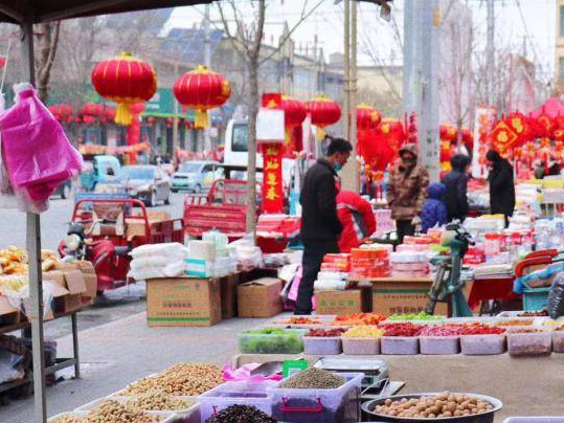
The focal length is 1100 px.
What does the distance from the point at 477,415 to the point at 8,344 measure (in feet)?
18.8

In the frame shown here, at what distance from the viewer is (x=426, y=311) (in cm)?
1058

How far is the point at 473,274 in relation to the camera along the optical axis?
466 inches

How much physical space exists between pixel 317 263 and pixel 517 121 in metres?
16.0

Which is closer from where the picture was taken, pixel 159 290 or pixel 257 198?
pixel 159 290

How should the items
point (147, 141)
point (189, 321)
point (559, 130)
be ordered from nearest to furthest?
point (189, 321), point (559, 130), point (147, 141)

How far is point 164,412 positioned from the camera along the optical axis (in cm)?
658

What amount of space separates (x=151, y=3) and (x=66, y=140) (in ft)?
3.23

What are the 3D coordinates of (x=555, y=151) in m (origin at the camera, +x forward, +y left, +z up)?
(52.08, -12.94, 2.85)

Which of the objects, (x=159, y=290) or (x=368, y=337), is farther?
(x=159, y=290)

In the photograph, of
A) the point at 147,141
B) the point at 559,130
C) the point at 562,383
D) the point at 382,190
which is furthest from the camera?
the point at 147,141

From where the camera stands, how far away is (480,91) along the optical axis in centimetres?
5857

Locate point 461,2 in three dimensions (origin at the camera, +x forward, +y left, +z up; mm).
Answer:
(62337, -10166, 11780)

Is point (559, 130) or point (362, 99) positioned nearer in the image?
point (559, 130)

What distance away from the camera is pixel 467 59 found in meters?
56.5

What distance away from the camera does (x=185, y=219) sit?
1948cm

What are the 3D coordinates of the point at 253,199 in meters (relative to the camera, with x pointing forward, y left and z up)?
(19.74, 0.51, 0.21)

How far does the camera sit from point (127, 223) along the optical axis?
17.4 m

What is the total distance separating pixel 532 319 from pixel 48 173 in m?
4.39

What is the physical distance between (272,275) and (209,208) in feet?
12.2

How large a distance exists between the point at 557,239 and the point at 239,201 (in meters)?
10.8

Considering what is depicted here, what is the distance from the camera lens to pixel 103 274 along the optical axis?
16.4m

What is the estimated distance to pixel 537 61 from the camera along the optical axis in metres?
73.1
